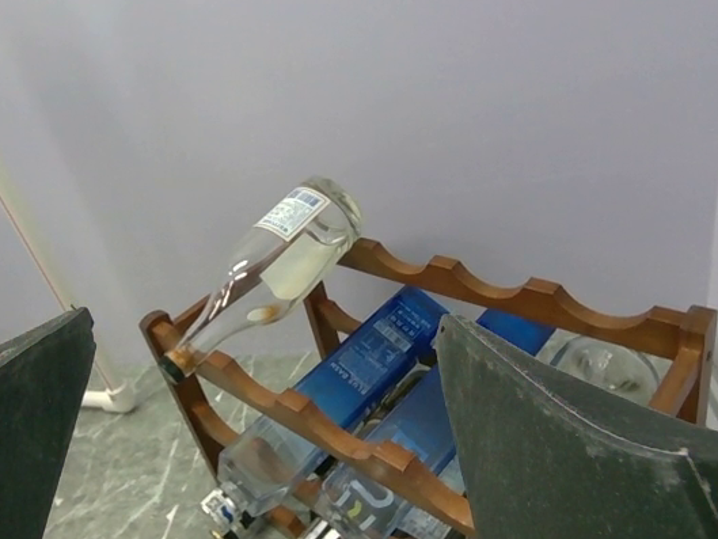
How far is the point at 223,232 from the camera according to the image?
32.40 inches

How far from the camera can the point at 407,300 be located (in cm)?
62.8

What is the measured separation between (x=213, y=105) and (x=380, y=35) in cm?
22.2

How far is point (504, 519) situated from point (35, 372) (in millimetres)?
91

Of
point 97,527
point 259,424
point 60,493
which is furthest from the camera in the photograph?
point 60,493

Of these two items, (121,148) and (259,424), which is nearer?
(259,424)

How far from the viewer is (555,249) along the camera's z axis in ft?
2.57

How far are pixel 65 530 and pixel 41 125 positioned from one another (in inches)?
21.06

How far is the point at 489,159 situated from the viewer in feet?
2.38

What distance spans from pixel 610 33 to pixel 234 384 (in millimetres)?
519

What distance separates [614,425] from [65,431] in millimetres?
109

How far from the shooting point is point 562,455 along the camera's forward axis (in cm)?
8.6

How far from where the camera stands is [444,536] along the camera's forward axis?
1.517ft

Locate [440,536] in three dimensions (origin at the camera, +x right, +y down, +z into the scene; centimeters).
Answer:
(6.0, 20.2, 46.2)

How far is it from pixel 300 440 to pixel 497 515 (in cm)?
43.3

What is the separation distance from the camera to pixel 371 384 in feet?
1.83

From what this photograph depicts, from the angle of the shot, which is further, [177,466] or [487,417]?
[177,466]

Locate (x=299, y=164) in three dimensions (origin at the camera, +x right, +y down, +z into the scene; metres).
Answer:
(-0.079, -0.135, 0.754)

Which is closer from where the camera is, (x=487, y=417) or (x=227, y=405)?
(x=487, y=417)

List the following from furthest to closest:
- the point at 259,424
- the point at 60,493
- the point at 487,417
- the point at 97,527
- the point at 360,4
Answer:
the point at 60,493, the point at 97,527, the point at 360,4, the point at 259,424, the point at 487,417

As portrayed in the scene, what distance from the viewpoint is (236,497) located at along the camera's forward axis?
483mm

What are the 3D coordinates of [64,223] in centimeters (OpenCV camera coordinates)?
(-44.7, -7.0, 84.2)

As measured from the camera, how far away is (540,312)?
0.52m
